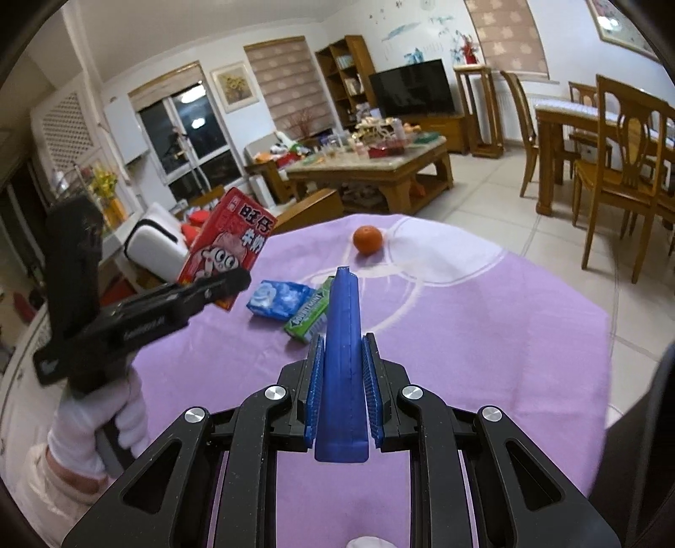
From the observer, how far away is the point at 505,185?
6.003ft

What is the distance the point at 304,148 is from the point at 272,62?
167.8 centimetres

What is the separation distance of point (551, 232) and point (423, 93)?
2476 mm

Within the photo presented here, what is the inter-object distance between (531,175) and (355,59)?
302.0 cm

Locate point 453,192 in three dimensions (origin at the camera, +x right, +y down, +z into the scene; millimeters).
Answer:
(973, -760, 1973)

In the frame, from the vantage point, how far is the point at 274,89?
3048mm

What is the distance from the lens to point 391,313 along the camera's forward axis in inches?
10.23

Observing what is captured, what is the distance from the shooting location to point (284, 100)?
10.559 feet

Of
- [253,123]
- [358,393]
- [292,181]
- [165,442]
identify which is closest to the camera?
[165,442]

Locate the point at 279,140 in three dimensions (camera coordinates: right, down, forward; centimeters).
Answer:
(-84.3, -202.4, 327.1)

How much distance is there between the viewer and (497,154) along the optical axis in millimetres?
2317

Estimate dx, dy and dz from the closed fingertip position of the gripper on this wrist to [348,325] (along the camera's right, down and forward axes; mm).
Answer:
(4, -15, 1)

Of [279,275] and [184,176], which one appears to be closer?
[279,275]

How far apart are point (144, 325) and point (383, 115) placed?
4086mm

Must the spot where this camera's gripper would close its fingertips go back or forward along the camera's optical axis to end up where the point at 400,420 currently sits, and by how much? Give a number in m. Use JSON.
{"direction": "back", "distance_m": 0.054}

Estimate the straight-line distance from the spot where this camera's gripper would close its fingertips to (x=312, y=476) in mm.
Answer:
114

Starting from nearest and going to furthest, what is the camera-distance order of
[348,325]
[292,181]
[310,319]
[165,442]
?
1. [165,442]
2. [348,325]
3. [310,319]
4. [292,181]

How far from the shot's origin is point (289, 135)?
3.47 meters

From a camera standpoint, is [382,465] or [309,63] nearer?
[382,465]

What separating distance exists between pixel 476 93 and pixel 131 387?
361.4 centimetres

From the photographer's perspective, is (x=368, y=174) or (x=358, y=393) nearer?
(x=358, y=393)

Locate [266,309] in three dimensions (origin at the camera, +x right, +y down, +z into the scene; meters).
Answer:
(-0.087, 0.033, 0.309)

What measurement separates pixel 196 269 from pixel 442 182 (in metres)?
2.22

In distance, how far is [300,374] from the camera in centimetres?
10.3

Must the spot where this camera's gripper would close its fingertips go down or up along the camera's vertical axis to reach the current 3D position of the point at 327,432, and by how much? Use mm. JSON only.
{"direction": "down", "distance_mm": 24}

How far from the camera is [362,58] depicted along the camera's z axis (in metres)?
2.83

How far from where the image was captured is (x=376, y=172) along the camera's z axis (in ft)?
5.31
